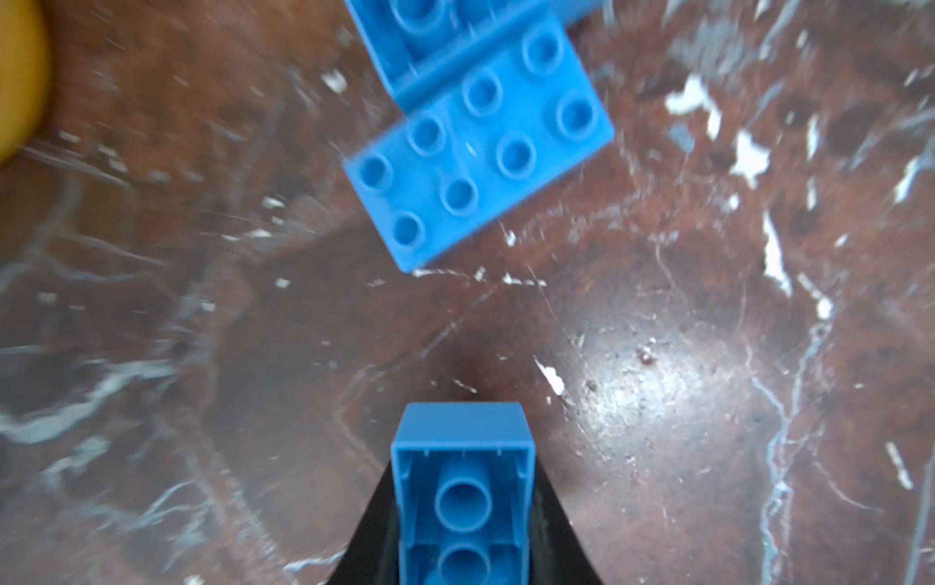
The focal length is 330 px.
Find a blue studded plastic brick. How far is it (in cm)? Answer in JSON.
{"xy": [462, 452], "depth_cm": 7.9}
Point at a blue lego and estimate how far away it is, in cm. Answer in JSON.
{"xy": [426, 39], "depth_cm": 8.1}
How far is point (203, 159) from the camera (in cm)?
11.3
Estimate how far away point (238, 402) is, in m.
0.123
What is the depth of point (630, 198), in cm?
10.0
